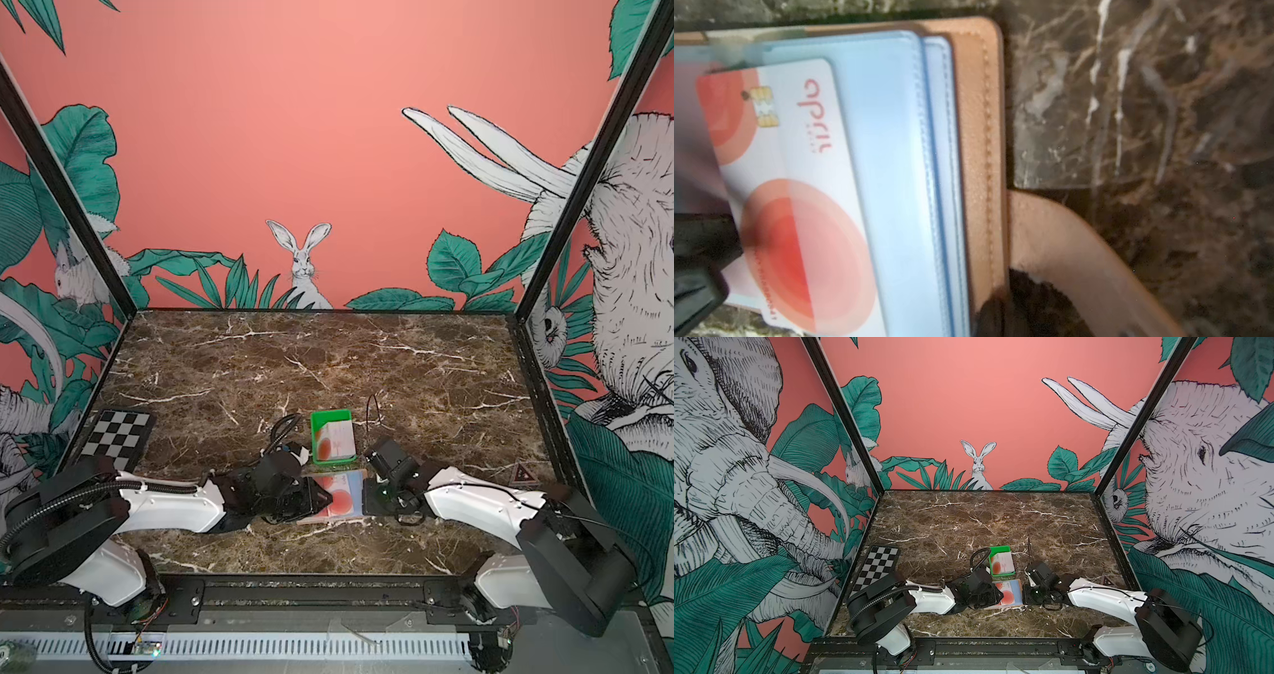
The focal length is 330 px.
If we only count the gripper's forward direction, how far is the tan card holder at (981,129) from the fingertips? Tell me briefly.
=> 0.9 centimeters or so.
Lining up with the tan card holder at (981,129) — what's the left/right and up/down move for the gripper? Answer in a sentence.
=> The offset is 0.5 centimeters left and 5.1 centimeters up.
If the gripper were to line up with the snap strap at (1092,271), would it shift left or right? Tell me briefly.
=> Right, that's it.
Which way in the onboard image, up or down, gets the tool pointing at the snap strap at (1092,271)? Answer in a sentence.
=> It's up.
